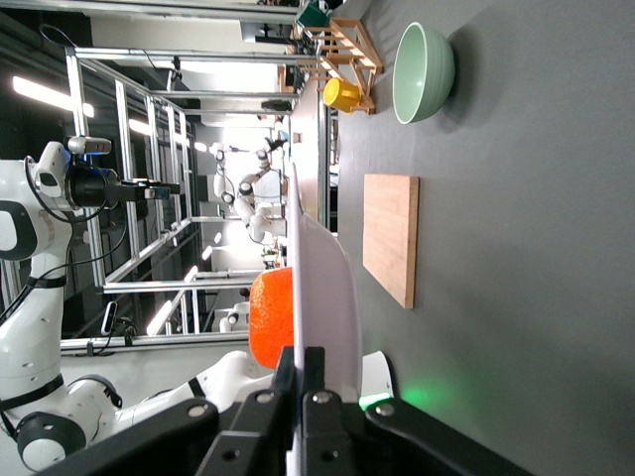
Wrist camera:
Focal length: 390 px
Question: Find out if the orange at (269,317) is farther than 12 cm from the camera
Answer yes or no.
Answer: yes

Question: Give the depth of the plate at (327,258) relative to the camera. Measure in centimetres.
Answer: 19.2 cm

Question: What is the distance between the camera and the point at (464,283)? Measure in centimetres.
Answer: 50.8 cm

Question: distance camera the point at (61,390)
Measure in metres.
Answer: 0.785 m

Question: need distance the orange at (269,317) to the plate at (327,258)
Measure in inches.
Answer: 1.9 in

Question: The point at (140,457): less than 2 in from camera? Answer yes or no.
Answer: no

